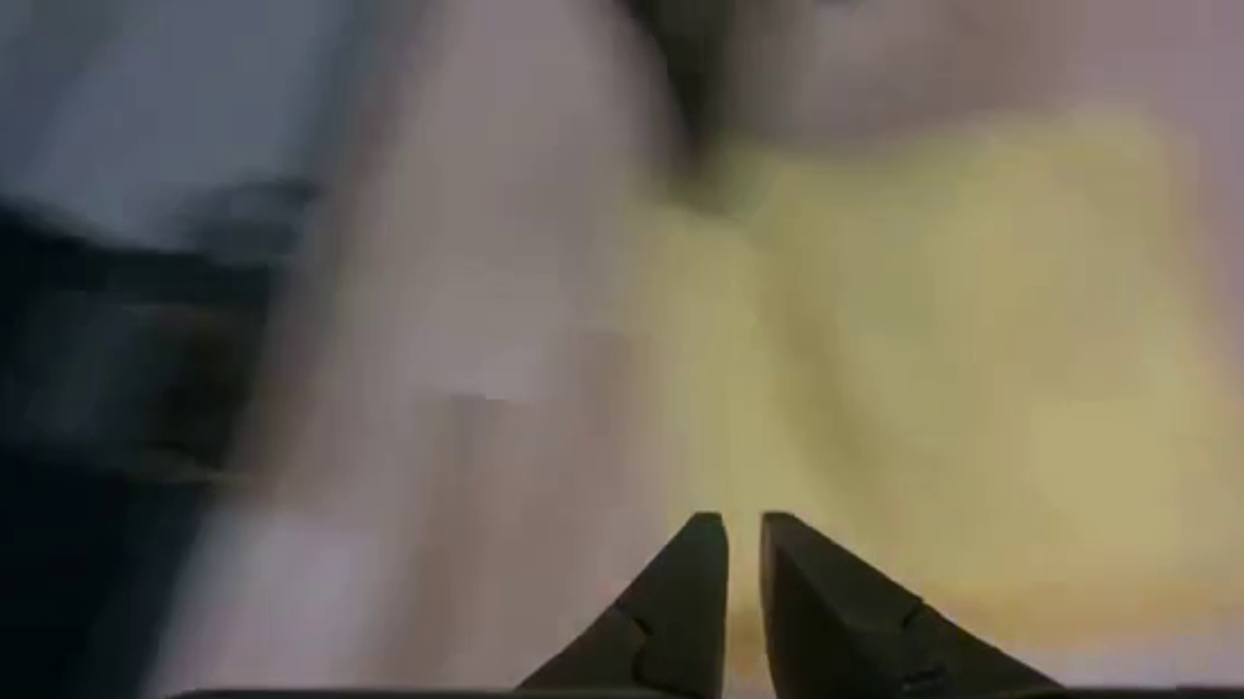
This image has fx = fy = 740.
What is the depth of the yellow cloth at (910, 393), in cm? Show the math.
True size: about 16.0 cm
Opposite edges: (660, 419), (1229, 360)
Size in pixels = sqrt((1229 - 660)^2 + (419 - 360)^2) = 572 px
Distance = focal length * true size / size in pixels = 740 * 16.0 / 572 = 20.7 cm
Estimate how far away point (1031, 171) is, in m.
0.23
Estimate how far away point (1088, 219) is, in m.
0.22
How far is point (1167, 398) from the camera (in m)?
0.20
